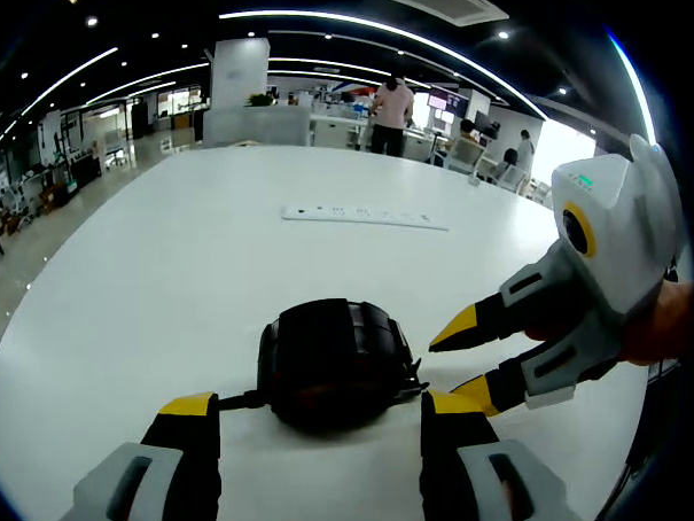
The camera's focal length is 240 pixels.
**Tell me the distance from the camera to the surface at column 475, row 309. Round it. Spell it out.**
sixteen centimetres

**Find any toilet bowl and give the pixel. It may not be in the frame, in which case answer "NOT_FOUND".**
NOT_FOUND

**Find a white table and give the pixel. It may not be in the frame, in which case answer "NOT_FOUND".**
column 151, row 285

